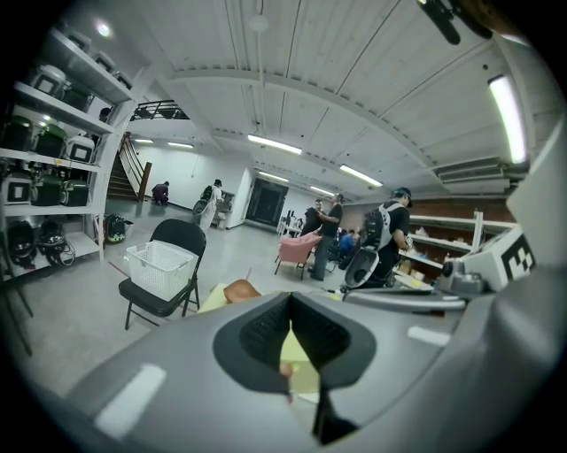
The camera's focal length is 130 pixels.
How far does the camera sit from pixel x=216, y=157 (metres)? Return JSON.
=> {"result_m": 4.159}
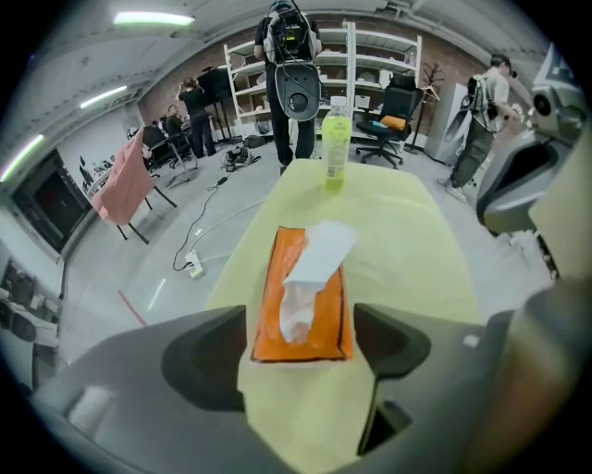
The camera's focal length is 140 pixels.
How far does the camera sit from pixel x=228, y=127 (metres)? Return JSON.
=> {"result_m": 2.493}
